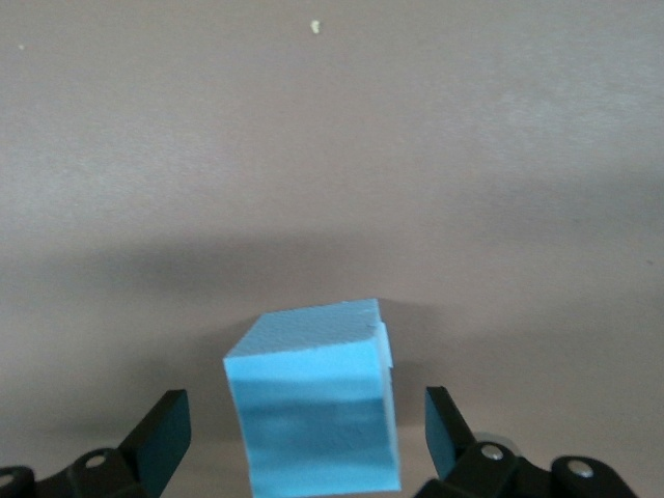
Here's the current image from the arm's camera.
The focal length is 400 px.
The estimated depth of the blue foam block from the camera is 13.7 cm.
